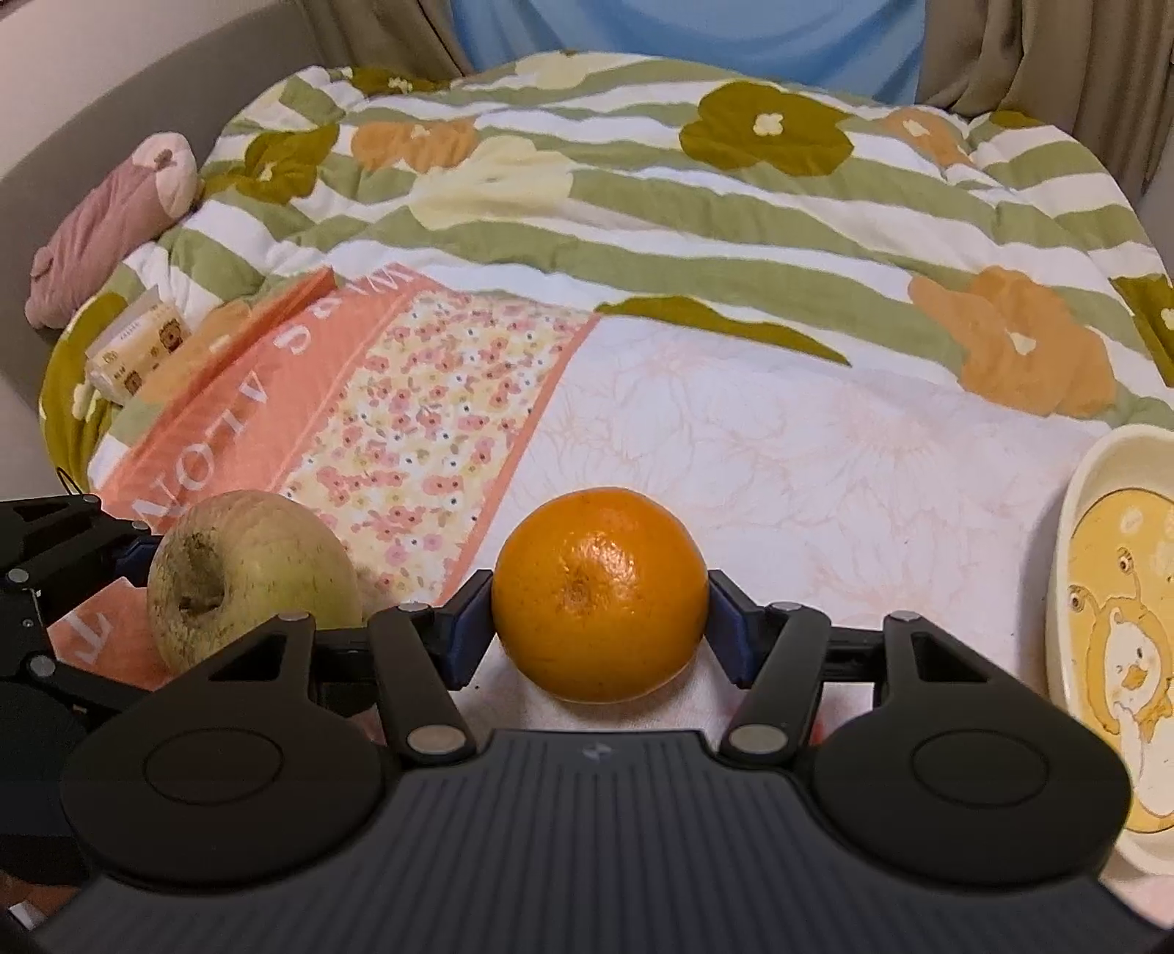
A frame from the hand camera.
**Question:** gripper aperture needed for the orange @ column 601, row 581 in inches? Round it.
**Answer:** 2

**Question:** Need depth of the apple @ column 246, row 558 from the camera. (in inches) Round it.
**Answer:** 5

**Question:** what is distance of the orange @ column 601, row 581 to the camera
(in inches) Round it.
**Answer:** 5

